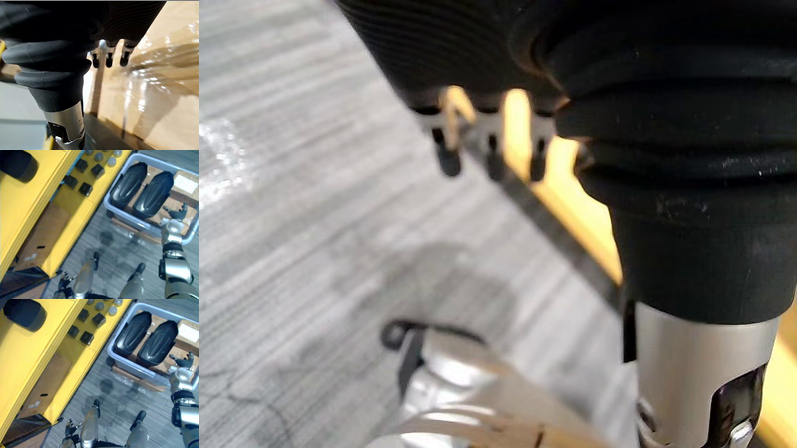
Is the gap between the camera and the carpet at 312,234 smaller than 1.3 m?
Yes.
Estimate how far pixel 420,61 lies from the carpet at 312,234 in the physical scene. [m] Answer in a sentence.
I'd say 0.549 m.
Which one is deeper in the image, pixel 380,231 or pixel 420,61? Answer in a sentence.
The more distant is pixel 380,231.
